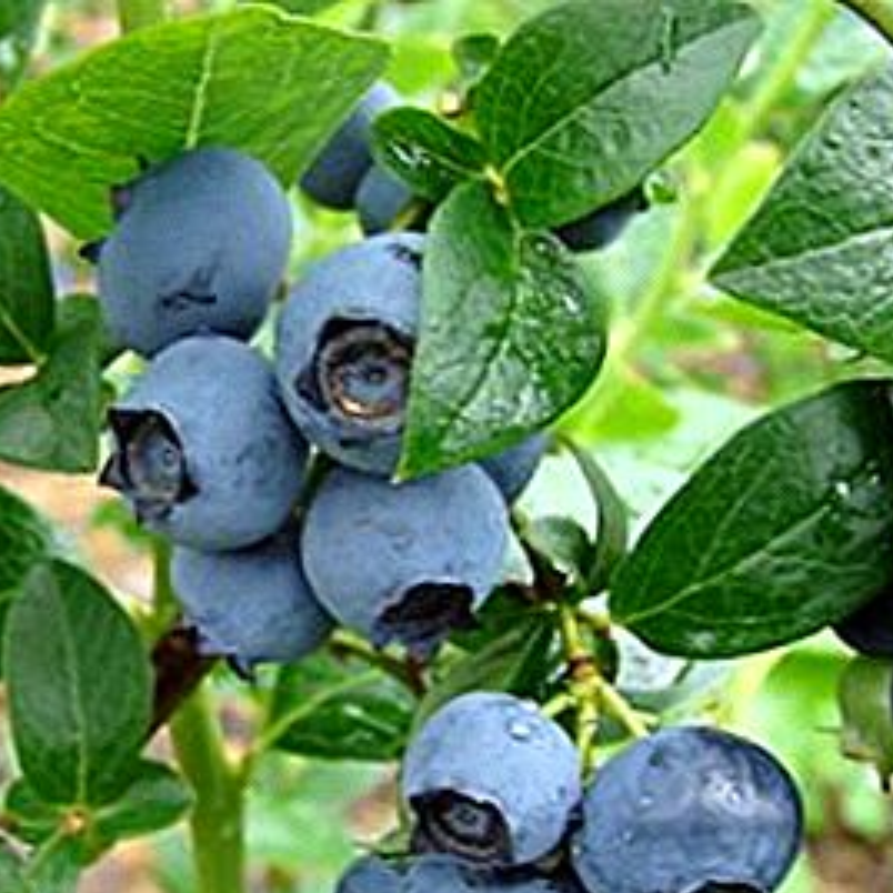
dist the blueberry @ (354, 351) to pixel (474, 261) ... 1.2 cm
dist the blueberry cluster @ (284, 411) to the small green leaf @ (774, 531) ... 3.8 cm
camera-to-small green leaf @ (774, 531) distance ... 30.3 cm
the blueberry @ (354, 351) depth (from camera) ... 28.8 cm
viewer distance to the blueberry cluster @ (284, 411) ... 29.6 cm
